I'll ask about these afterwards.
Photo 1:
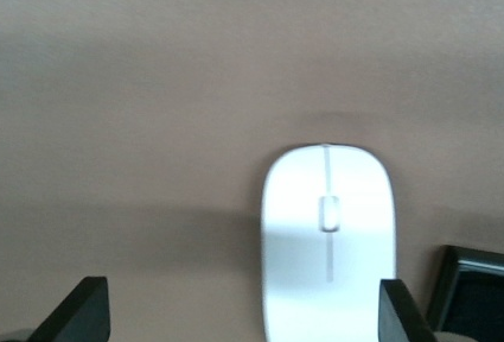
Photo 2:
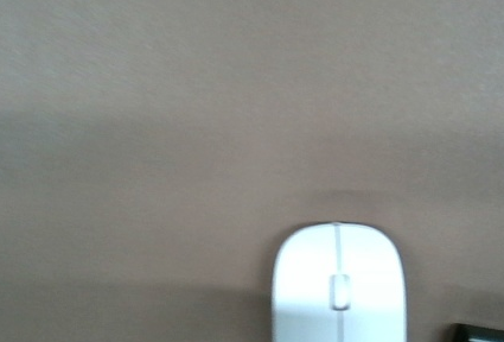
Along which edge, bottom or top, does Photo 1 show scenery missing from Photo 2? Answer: bottom
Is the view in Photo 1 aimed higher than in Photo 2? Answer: no
